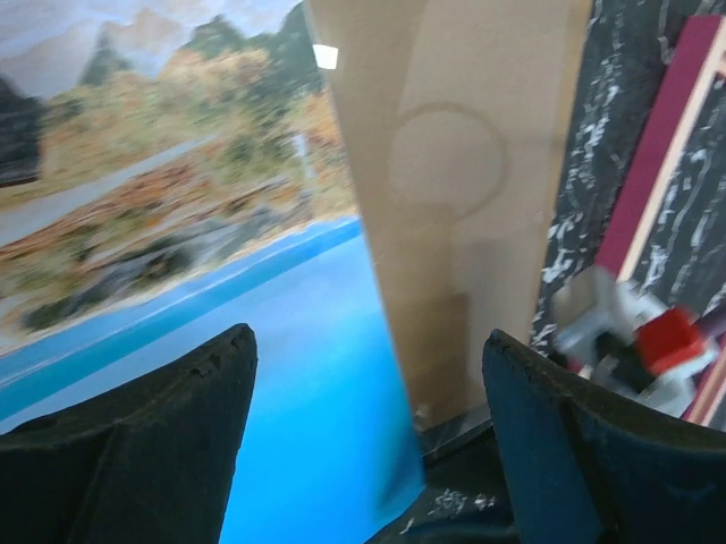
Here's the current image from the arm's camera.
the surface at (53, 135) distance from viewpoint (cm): 13.8
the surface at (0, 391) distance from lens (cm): 15.5
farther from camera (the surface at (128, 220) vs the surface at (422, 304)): surface at (422, 304)
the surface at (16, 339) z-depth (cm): 15.2
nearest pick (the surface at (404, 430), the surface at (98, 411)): surface at (98, 411)
